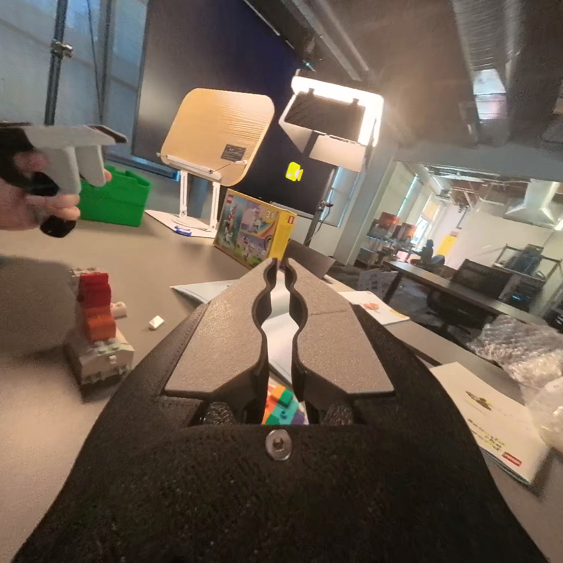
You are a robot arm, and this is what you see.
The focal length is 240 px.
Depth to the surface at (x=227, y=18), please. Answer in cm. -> 127.8 centimetres
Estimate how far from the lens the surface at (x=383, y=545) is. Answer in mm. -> 38 millimetres
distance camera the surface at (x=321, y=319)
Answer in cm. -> 8.9 centimetres
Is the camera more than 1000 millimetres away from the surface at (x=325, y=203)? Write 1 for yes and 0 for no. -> 0
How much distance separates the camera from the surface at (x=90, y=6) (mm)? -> 1893 millimetres
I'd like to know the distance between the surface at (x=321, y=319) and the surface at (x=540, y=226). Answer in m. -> 6.500 metres
